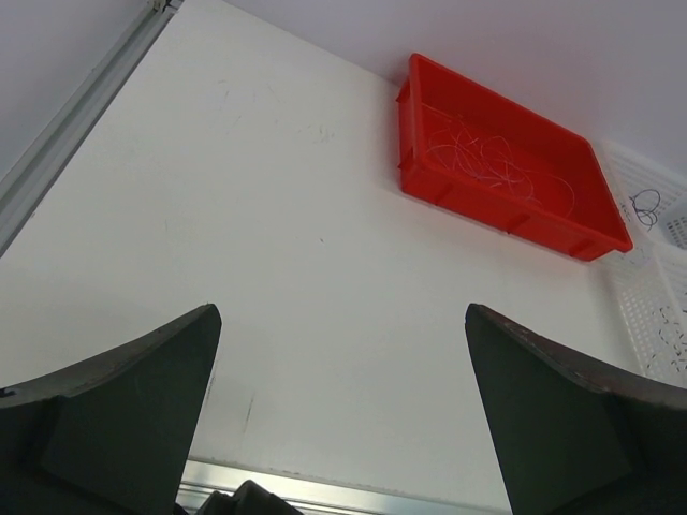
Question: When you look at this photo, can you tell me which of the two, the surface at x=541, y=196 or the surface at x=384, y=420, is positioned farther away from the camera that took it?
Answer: surface at x=541, y=196

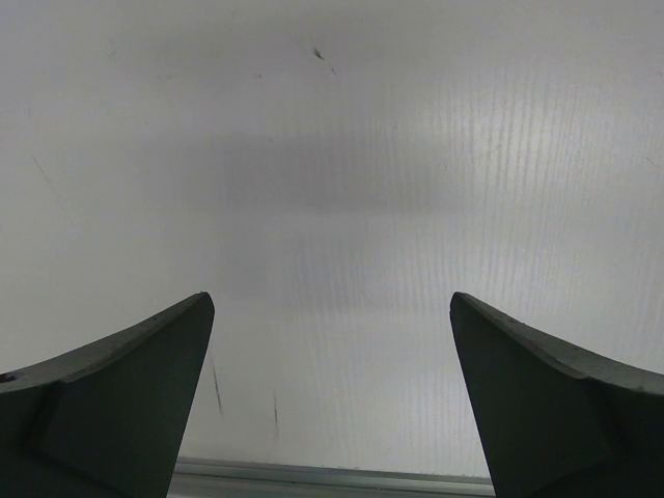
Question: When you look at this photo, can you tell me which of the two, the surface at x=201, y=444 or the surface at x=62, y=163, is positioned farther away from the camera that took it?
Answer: surface at x=201, y=444

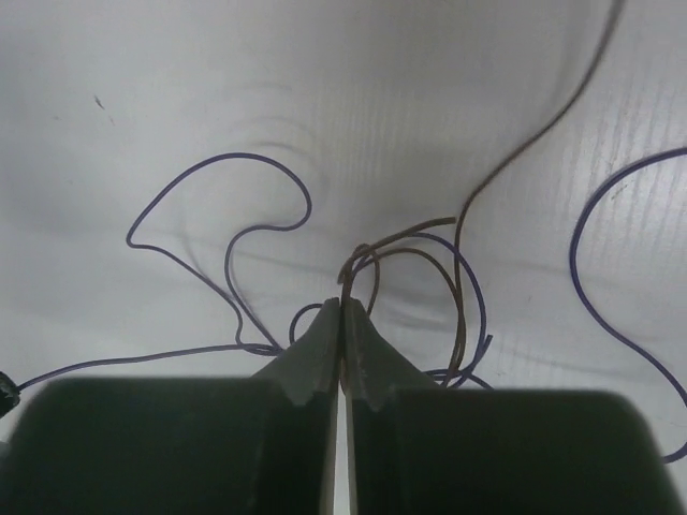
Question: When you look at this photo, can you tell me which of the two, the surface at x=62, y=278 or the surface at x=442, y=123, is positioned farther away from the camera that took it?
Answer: surface at x=62, y=278

